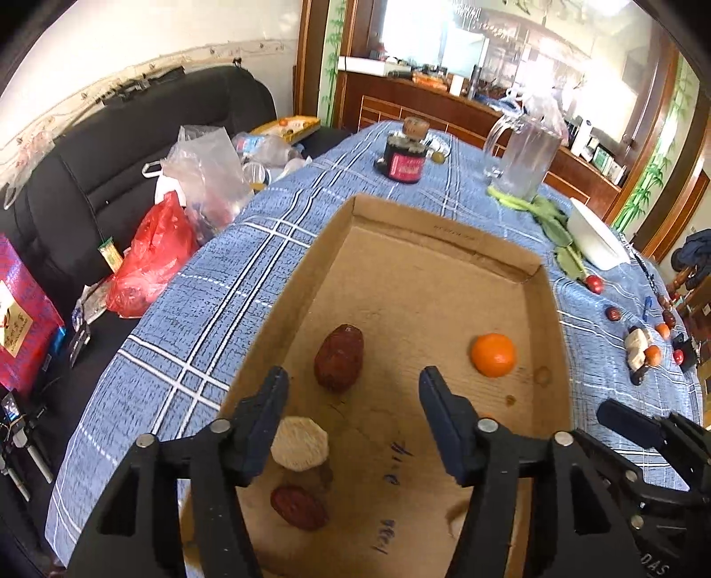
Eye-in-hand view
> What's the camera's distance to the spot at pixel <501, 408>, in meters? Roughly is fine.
0.17m
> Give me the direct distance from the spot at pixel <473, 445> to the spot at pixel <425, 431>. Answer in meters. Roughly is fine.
0.09m
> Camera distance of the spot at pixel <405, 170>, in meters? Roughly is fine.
0.33m
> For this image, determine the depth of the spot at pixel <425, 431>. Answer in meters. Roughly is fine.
0.15m
